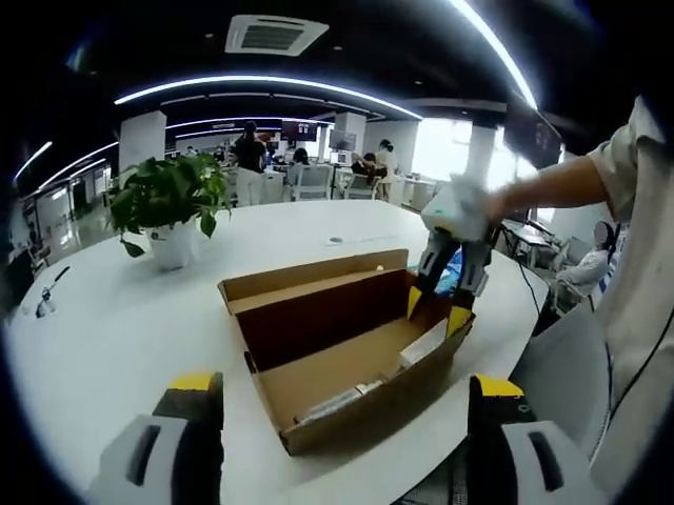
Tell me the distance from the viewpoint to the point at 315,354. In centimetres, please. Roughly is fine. 31 centimetres
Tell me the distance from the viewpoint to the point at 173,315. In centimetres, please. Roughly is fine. 32 centimetres
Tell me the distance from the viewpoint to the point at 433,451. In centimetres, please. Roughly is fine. 18 centimetres
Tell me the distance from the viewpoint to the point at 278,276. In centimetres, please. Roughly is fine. 42 centimetres
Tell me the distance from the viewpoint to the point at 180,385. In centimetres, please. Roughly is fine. 7 centimetres
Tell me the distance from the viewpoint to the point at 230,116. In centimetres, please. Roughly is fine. 425 centimetres
